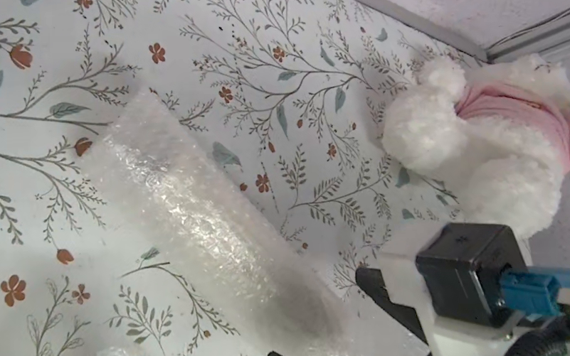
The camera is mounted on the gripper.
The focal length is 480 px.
In this image, the point at column 152, row 28 is behind the point at column 167, row 198 by roughly 6.0 cm.
In this image, the point at column 367, row 66 is behind the point at column 561, row 345 by roughly 34.6 cm.
In this image, the point at column 569, row 241 is behind the point at column 141, row 249 by roughly 49.8 cm.
As the crow flies, the point at column 561, row 345 to the point at column 152, row 28 is 31.6 cm.
From the lens, the point at column 107, row 116 is about 33.1 cm away.
